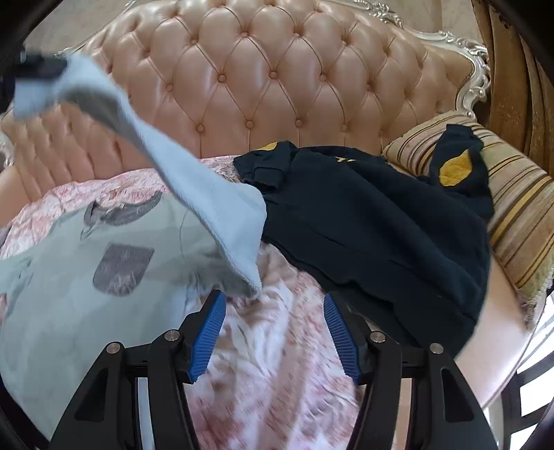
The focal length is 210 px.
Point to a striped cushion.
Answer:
(519,222)

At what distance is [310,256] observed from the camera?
0.830 feet

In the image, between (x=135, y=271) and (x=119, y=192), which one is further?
(x=119, y=192)

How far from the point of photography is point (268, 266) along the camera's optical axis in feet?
0.766

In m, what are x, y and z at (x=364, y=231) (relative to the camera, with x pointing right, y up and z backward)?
(0.121, 0.008, -0.264)

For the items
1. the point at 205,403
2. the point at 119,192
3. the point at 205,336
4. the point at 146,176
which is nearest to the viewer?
the point at 205,336

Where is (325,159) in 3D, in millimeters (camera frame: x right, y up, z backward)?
(98, 147, -372)

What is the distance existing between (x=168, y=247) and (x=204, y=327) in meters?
0.161

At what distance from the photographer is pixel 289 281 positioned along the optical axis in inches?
8.87

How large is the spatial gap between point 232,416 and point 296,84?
26.63 inches

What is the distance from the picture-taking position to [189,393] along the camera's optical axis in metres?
0.124

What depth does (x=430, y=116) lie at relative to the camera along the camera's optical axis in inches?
19.82

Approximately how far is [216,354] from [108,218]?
0.916 ft

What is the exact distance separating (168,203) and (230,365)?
10.03 inches

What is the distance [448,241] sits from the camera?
192mm

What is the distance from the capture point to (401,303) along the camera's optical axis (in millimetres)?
179

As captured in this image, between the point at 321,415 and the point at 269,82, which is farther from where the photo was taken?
the point at 269,82

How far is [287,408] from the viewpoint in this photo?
0.125 metres

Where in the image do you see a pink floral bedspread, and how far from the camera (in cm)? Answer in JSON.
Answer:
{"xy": [277, 363], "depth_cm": 15.1}
